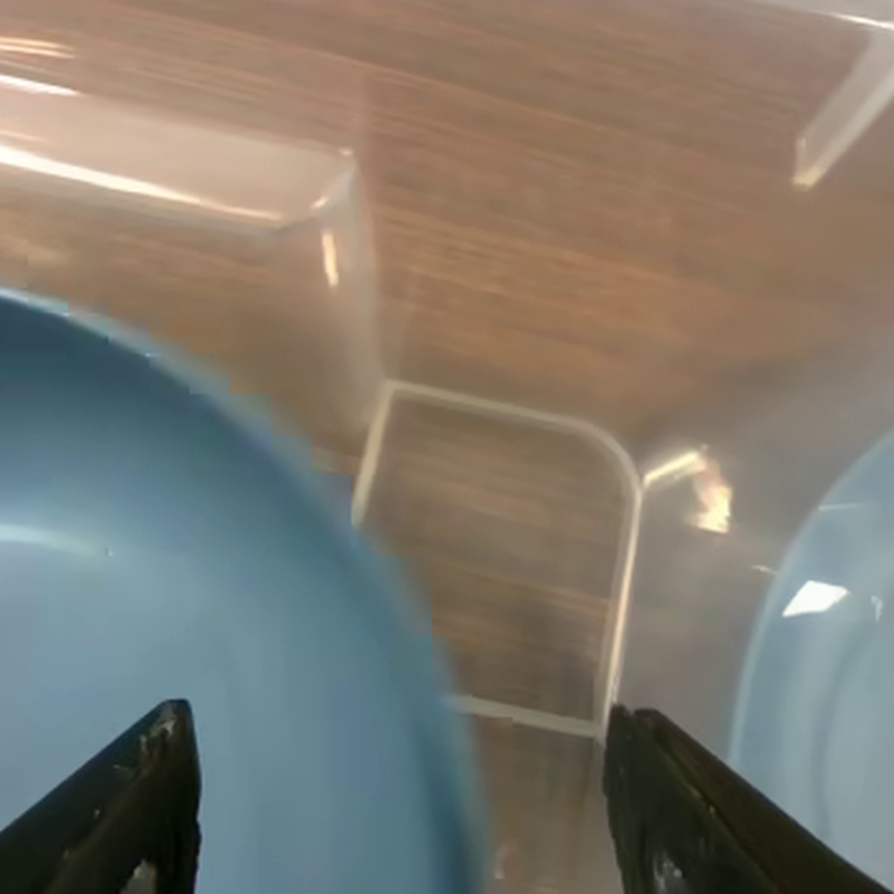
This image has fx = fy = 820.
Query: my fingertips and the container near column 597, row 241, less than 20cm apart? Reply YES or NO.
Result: YES
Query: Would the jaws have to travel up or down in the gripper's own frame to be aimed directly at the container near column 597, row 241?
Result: up
